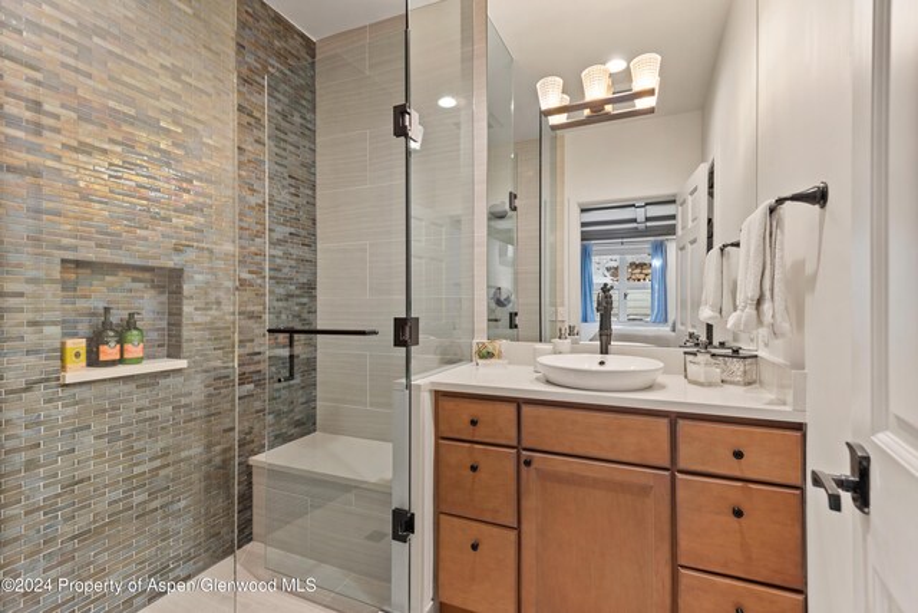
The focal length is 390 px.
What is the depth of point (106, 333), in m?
1.358
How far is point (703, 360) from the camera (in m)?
1.395
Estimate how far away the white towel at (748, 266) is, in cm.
106.3
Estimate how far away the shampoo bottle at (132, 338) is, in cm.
143.3
